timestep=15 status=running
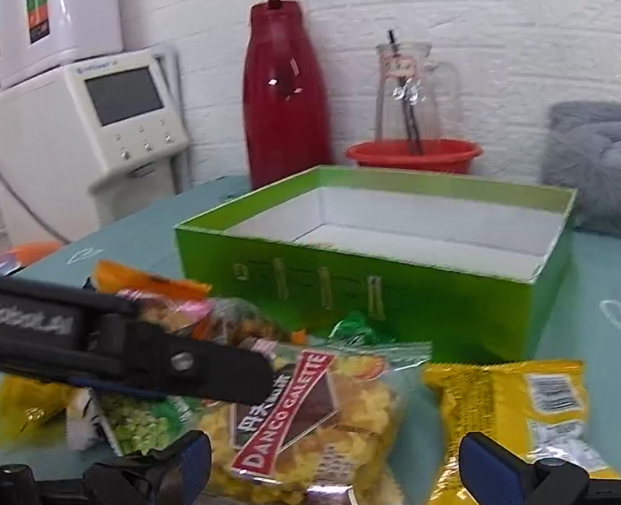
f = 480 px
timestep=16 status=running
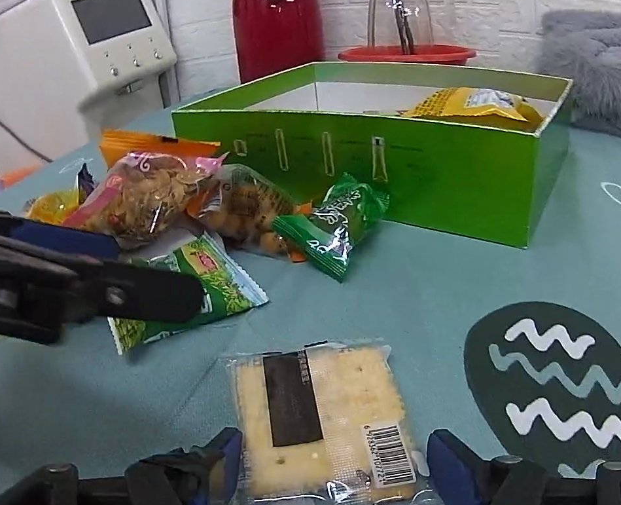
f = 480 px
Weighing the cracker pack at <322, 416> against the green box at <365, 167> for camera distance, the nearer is the cracker pack.
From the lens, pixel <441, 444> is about 4.3 inches away.
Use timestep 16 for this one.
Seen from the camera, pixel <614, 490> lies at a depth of 2.6 inches.
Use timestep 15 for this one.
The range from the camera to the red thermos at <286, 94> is 27.0 inches.
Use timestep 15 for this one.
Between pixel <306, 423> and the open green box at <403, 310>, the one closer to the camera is pixel <306, 423>.
